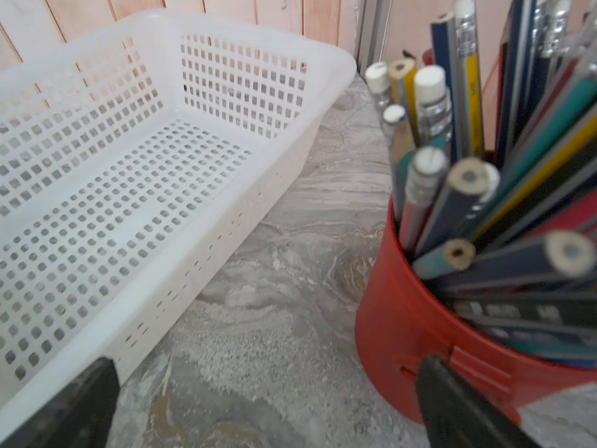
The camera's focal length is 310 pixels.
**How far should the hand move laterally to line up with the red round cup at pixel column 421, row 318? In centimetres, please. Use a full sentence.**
Taken left-right from the claw, the red round cup at pixel column 421, row 318 is located 5.8 cm to the right.

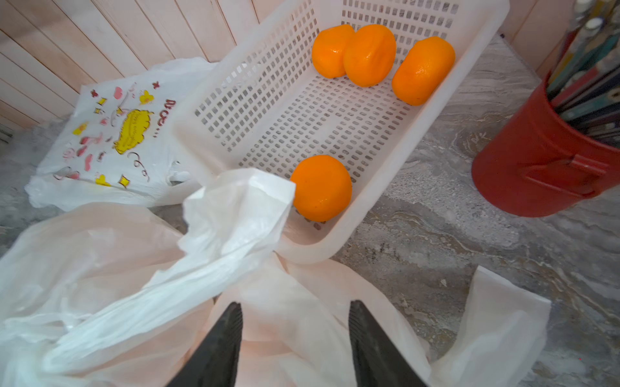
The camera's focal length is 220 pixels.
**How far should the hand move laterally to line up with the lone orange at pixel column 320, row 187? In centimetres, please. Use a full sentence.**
Taken left-right from the claw, the lone orange at pixel column 320, row 187 is located 2.3 cm to the right.

